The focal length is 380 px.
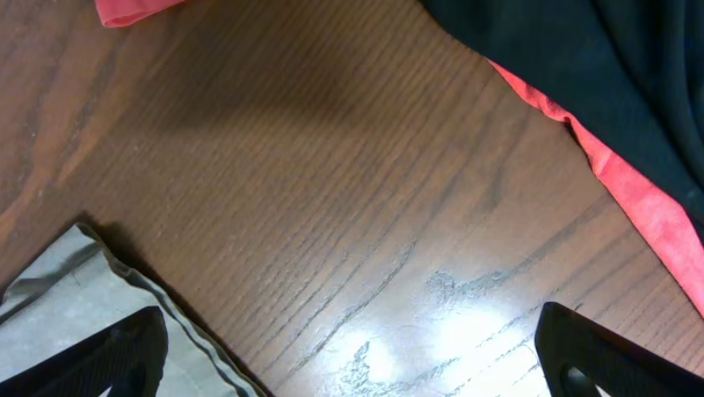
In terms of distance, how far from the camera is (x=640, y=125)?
186 mm

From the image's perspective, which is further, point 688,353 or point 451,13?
point 688,353

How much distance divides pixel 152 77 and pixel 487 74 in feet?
0.57

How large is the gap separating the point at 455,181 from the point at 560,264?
0.07 meters

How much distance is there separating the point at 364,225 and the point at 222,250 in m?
0.08

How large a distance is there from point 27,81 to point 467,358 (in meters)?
0.28

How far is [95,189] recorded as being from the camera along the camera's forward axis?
0.20 m

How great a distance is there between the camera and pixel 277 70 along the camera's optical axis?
19.2 cm

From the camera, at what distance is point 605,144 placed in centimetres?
19.2

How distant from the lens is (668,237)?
20.3 centimetres

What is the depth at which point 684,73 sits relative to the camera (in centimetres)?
16.8

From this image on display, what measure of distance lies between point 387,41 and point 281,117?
0.220 ft

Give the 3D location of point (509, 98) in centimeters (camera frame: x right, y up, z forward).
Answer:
(8.2, 5.2, 19.6)

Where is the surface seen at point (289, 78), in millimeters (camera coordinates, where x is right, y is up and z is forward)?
(-32, 62, 193)

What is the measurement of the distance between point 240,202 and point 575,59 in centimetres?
18.3

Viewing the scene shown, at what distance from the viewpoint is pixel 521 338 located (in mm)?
210

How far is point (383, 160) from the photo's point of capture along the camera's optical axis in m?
0.20

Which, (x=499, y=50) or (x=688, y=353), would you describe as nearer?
(x=499, y=50)

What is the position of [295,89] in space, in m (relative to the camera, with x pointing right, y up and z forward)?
(-0.029, 0.056, 0.193)

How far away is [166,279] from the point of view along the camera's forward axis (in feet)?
0.67
